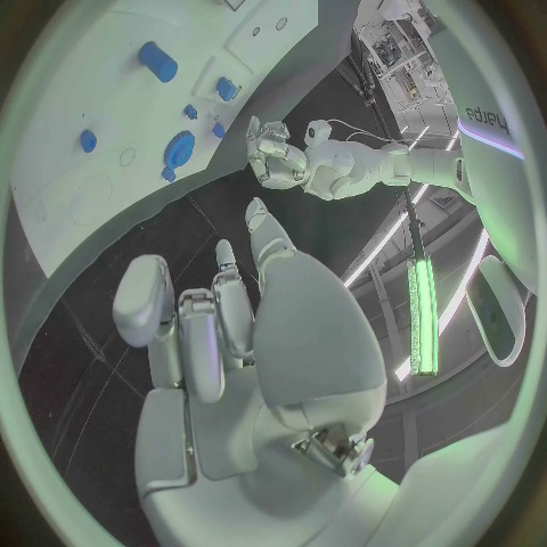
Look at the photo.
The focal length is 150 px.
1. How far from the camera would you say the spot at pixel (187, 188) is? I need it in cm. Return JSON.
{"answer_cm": 37.0}
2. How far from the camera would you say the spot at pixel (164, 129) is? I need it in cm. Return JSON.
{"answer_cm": 14.7}
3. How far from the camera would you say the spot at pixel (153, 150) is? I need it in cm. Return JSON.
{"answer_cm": 15.8}
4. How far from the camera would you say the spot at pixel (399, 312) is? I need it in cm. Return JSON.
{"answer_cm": 213.4}
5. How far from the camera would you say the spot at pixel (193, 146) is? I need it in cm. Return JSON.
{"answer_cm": 21.8}
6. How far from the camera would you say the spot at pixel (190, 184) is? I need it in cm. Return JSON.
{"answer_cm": 36.6}
